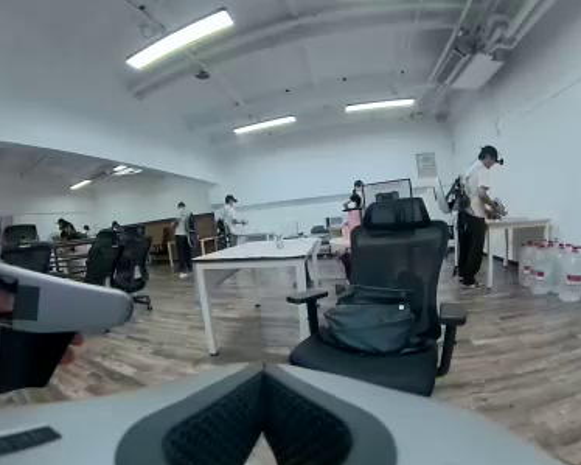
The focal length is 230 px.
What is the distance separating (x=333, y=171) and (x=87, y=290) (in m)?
5.695

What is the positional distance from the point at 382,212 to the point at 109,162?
3838 millimetres

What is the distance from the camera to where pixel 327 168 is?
550.5 cm

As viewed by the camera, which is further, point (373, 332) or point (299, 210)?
point (299, 210)

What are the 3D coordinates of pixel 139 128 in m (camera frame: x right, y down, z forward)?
(-2.612, -1.863, 3.411)

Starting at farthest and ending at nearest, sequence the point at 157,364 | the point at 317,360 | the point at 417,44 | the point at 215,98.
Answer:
the point at 215,98 → the point at 417,44 → the point at 157,364 → the point at 317,360

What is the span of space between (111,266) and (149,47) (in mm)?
2344

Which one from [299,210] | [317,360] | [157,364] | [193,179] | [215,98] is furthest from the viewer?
[299,210]

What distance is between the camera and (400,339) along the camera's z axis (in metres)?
0.809

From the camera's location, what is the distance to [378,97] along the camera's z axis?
4177 mm

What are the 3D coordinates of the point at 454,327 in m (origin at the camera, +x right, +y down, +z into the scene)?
(0.576, 0.322, 0.707)

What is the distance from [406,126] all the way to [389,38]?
99.20 inches

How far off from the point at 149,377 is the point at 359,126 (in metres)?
5.886

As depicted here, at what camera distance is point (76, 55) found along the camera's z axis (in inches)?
76.85

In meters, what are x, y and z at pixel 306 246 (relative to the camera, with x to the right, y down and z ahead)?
(0.129, 0.109, 1.836)

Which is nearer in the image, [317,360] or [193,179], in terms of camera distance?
[317,360]

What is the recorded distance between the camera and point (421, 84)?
3712 mm

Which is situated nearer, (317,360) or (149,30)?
(317,360)

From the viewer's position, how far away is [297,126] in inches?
206.22

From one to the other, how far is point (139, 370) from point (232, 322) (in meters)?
1.050

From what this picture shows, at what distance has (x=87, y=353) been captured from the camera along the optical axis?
1450mm

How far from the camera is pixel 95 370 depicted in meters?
1.242

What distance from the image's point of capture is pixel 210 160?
5.674 meters
